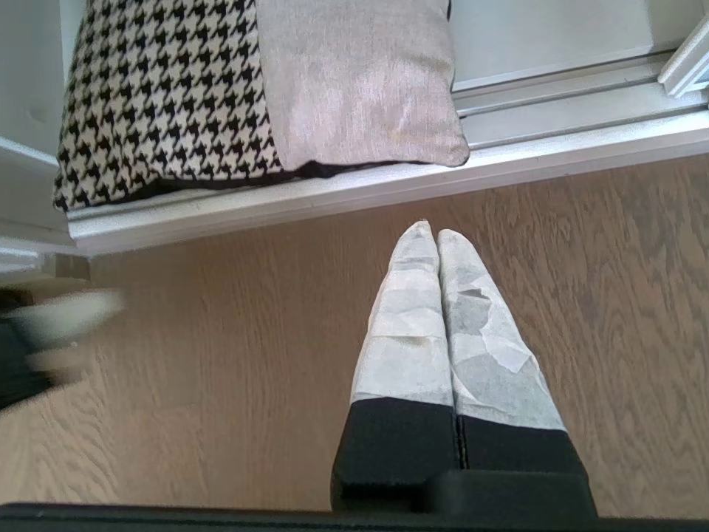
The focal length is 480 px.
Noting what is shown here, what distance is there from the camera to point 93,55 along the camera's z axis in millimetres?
475

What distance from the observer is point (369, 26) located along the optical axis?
404 mm

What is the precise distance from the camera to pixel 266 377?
2.077 feet

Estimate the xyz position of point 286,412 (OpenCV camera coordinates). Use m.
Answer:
(-0.087, 0.189, 0.621)

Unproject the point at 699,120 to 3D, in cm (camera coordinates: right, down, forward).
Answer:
(35.4, -15.0, 45.9)

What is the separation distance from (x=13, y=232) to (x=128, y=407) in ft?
0.880

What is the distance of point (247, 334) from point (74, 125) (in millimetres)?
311

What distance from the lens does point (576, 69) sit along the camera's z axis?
1.711 ft

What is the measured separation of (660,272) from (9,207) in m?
0.746

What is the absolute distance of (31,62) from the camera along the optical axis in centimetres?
60.3

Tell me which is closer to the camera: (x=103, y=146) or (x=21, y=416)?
(x=103, y=146)

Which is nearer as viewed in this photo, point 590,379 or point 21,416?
point 590,379

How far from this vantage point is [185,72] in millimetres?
452

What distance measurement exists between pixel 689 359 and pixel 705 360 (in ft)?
0.055

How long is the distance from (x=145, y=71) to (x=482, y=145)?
360mm

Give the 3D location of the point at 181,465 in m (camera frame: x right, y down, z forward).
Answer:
(-0.228, 0.265, 0.645)

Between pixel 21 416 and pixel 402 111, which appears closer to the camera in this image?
pixel 402 111

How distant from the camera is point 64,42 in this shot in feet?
2.153

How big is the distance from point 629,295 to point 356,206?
34.9cm

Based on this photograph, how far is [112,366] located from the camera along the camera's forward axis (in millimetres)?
694

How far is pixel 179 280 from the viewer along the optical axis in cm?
68.2
